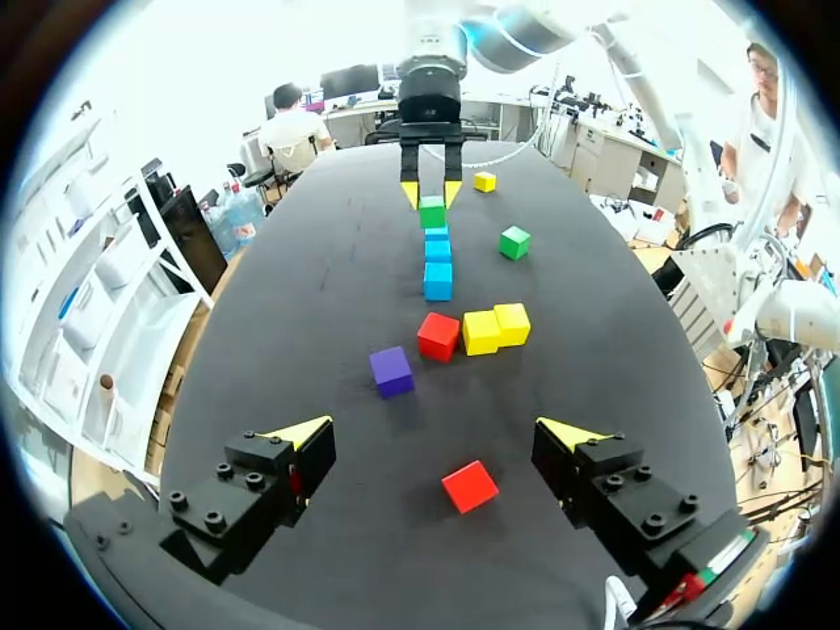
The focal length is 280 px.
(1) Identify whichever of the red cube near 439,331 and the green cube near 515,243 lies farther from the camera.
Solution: the green cube
